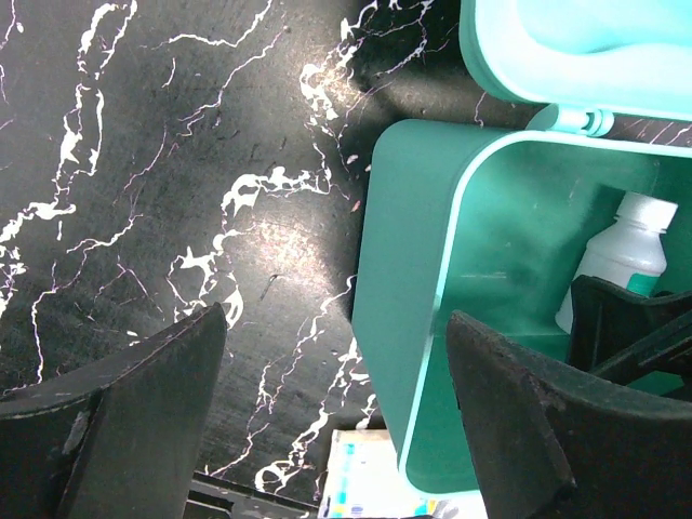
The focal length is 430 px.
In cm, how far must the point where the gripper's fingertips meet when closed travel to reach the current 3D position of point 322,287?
12.7

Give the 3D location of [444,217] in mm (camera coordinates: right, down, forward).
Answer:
(36, -15, 142)

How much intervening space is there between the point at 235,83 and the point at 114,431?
0.192 metres

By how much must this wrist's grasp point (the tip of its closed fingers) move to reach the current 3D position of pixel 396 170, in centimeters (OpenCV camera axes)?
(2.9, -6.2, 4.9)

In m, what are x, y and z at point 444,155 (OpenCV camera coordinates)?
(0.038, -0.038, 0.151)

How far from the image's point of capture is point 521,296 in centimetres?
30.2

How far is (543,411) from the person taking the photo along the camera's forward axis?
0.077 meters

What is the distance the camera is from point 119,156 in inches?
8.88

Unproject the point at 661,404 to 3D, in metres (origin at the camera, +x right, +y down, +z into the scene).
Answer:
(0.052, 0.023, 0.067)

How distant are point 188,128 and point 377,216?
11.2 centimetres

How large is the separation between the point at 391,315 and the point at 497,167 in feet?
0.426

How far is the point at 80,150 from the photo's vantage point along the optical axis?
0.726 feet

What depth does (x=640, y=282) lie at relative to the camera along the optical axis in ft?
0.852

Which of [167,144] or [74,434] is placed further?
[167,144]

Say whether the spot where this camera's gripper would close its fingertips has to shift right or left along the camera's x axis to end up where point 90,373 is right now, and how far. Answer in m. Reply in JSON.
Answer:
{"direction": "left", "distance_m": 0.049}

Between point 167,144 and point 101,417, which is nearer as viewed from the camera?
point 101,417

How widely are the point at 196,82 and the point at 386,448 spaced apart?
10.71 inches

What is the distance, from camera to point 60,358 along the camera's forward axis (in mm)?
263

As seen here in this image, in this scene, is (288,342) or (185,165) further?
(288,342)

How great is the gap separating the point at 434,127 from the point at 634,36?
0.146m

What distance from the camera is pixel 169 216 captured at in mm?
242

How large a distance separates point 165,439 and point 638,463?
94 millimetres

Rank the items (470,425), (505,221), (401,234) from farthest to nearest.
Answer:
1. (505,221)
2. (401,234)
3. (470,425)

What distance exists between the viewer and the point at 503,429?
3.77 inches

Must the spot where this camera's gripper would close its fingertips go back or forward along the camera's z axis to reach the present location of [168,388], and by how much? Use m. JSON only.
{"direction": "back", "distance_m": 0.047}

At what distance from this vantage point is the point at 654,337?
0.181 m

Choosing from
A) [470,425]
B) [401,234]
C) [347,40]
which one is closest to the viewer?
[470,425]
